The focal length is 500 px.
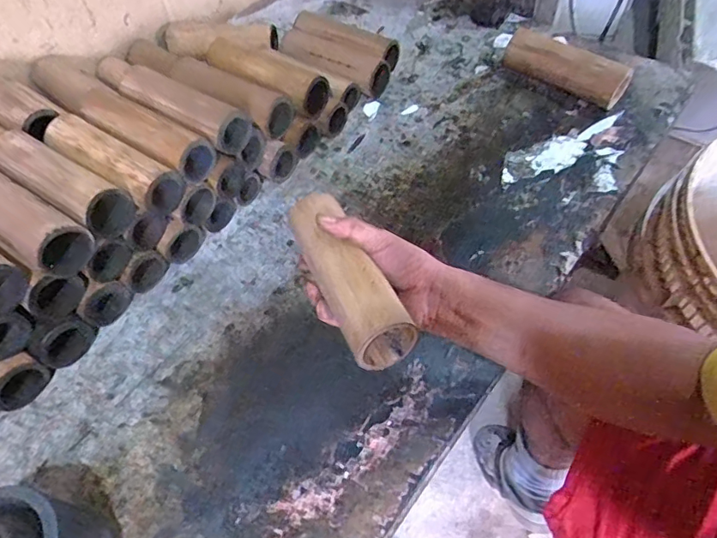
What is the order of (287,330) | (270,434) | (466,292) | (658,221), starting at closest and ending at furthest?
(466,292) < (270,434) < (287,330) < (658,221)

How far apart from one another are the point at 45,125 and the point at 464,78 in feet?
1.921

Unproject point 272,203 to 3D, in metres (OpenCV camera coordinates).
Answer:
(-0.115, -0.087, 0.670)

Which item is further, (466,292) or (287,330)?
(287,330)

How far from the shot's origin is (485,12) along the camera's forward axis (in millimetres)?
848

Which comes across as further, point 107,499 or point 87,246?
point 87,246

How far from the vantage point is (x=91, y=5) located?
72.6 cm

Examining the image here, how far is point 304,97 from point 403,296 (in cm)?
35.5

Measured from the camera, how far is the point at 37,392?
0.533m

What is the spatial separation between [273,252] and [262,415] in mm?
205

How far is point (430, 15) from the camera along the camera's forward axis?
2.902 ft

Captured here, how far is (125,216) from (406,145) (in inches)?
15.17

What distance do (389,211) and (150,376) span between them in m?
0.340

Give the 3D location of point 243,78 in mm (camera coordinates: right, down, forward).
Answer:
(-153, -253, 666)

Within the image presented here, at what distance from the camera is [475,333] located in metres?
0.430

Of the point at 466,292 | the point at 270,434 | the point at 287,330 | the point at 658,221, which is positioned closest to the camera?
the point at 466,292

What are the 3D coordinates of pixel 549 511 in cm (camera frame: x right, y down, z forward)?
(20.8, 26.5, 54.7)

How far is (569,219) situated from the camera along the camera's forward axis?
2.031 feet

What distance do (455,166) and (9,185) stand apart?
0.519m

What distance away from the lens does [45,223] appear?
0.475 meters

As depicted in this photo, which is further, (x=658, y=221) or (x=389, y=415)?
(x=658, y=221)

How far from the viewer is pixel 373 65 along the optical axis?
752 mm

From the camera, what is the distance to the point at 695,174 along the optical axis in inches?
29.14
